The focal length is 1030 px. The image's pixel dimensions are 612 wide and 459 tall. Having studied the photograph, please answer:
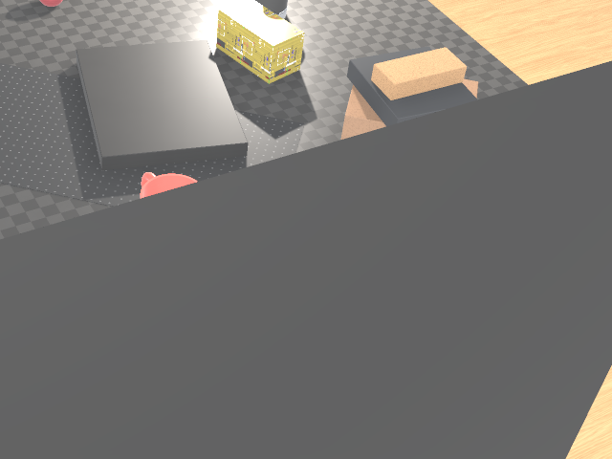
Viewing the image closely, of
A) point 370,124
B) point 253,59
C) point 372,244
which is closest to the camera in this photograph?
point 372,244

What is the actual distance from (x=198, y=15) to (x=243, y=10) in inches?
5.05

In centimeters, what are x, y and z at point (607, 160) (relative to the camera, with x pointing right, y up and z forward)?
(35.8, 8.2, 123.5)

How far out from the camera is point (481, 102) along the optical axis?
1.05 m

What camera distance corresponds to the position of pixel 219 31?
5.213ft

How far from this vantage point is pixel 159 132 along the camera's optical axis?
1.40m

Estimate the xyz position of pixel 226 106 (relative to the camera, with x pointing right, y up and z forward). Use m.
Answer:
(-0.113, 0.174, 1.462)

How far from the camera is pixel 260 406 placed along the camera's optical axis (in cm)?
118.0

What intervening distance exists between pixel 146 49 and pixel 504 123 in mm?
669

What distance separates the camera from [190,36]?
5.339 feet

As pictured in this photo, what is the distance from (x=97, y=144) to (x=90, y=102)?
77mm

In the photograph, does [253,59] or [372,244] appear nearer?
[372,244]

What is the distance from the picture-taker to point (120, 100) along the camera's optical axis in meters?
1.45

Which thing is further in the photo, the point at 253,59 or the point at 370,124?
the point at 253,59

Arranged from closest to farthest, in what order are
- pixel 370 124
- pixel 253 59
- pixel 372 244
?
pixel 372 244
pixel 370 124
pixel 253 59

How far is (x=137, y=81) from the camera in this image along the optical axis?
58.35 inches

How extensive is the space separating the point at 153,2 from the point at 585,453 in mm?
1230

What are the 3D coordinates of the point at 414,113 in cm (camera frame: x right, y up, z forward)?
(13.9, 14.8, 132.3)

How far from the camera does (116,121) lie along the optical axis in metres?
1.41

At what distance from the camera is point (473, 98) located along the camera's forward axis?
1.36 m

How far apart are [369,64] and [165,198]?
57.6 cm

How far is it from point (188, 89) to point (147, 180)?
9.81 inches
